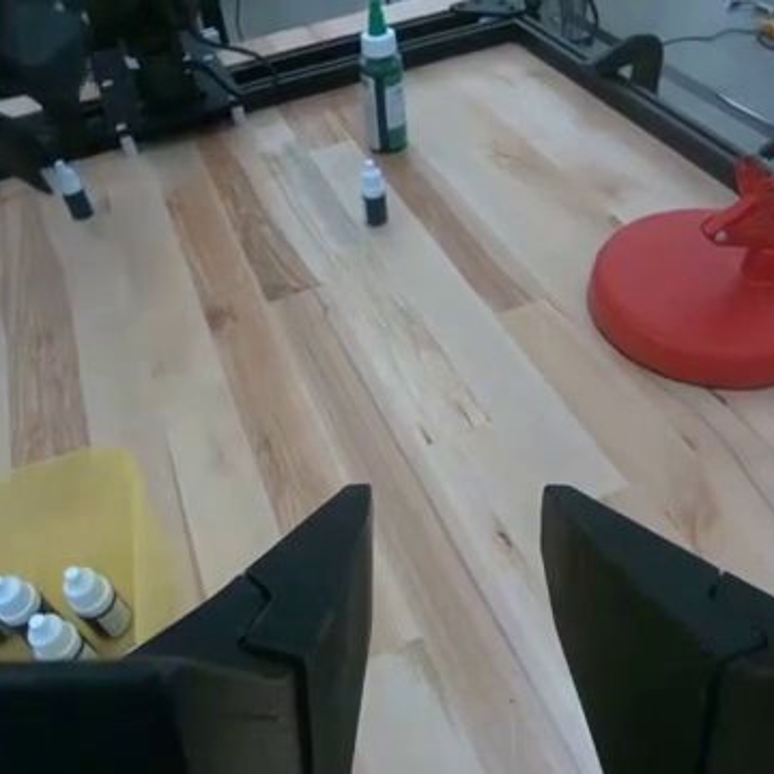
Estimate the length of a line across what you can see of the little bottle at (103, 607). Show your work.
Real size: about 4.0 cm
Edge pixels: (66, 570), (125, 629)
Apparent size = sqrt((125 - 66)^2 + (629 - 570)^2) = 83 px
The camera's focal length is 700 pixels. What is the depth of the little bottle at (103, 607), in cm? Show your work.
Distance = focal length * real size / apparent size = 700 * 4.0 / 83 = 33.7 cm
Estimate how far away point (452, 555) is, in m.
0.34
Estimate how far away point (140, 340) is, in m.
0.47
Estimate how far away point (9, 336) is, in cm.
48.7
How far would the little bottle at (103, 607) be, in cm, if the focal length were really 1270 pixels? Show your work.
Distance = focal length * real size / apparent size = 1270 * 4.0 / 83 = 61.2 cm
